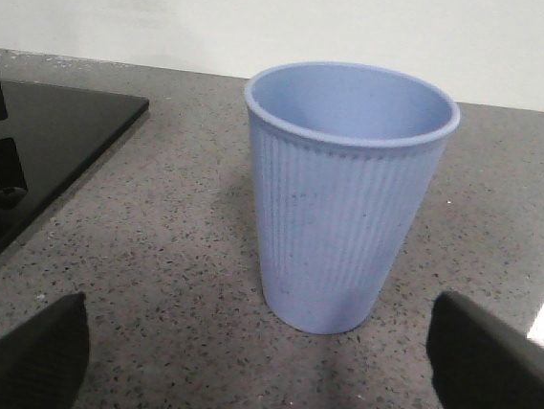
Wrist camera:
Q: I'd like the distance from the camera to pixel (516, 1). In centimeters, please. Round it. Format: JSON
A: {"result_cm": 42}
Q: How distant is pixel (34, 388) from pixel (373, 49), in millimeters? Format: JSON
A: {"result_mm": 447}
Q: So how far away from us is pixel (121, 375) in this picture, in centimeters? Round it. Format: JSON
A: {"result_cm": 20}
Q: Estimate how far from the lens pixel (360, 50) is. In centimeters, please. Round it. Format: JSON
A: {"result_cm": 46}
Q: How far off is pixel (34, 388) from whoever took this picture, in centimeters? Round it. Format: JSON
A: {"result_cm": 8}
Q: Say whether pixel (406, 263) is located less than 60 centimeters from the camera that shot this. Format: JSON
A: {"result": true}
